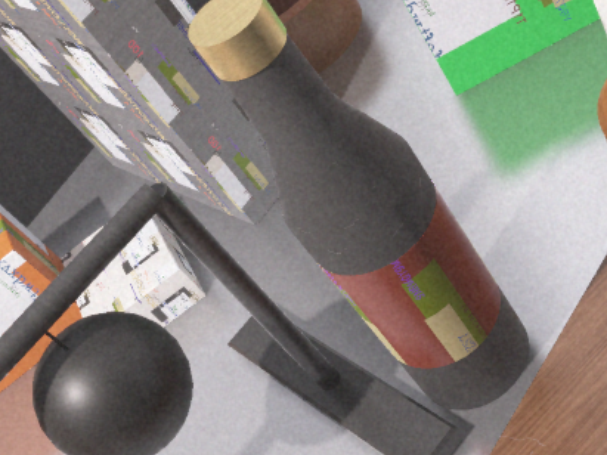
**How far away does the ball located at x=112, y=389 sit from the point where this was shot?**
The z-distance from the camera to the ball located at x=112, y=389 is 0.430 metres.

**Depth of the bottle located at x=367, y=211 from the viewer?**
From the lens, the bottle located at x=367, y=211 is about 0.406 metres away.

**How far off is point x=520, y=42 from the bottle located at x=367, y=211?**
A straight line from the bottle located at x=367, y=211 to point x=520, y=42 would be 0.268 metres long.

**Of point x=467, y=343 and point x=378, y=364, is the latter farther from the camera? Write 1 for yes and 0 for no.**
1

